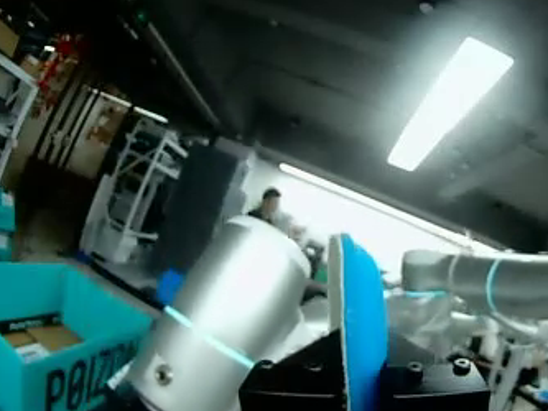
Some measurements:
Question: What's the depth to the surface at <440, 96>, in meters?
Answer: 1.762 m

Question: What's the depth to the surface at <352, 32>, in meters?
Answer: 2.411 m

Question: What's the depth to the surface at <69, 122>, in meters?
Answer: 3.711 m

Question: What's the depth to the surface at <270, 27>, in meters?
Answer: 2.836 m

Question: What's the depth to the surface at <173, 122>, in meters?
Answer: 4.511 m

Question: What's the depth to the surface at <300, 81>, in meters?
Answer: 3.491 m

